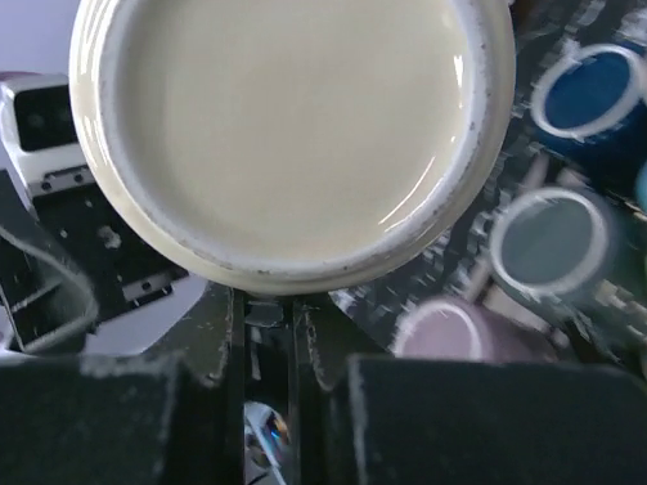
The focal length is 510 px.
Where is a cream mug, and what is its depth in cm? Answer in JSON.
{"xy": [292, 59], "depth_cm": 9.0}
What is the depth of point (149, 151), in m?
0.092
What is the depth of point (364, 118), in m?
0.095
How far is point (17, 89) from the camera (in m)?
0.297
